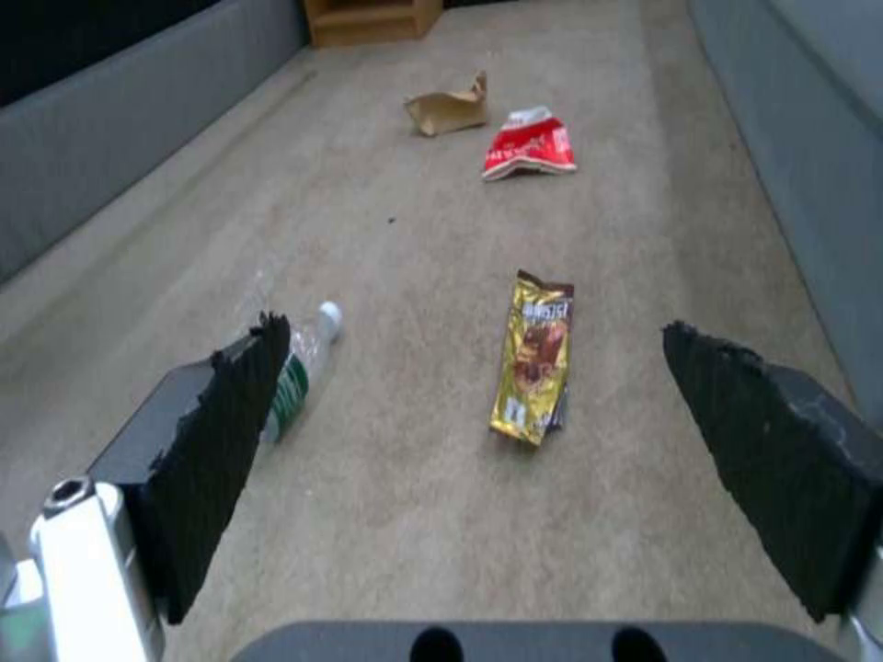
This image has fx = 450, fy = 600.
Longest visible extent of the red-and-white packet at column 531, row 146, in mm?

142 mm

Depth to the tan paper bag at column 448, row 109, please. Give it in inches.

36.8 in

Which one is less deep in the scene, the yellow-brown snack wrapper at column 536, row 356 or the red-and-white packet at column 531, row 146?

the yellow-brown snack wrapper

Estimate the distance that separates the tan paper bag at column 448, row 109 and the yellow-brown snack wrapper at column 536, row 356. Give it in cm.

57.4 cm

